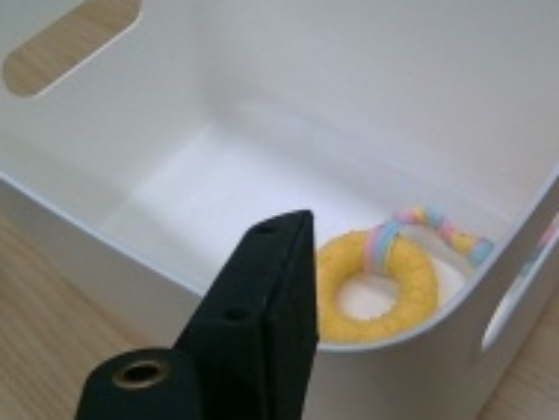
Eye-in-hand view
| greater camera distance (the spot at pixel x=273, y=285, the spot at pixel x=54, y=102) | spot at pixel x=54, y=102 |
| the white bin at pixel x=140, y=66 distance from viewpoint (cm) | 37.7 |
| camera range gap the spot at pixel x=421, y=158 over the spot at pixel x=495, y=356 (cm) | 12.8 |
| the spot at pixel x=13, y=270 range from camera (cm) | 39.4 |
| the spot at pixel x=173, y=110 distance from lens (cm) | 40.4 |
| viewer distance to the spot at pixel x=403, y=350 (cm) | 15.2 |
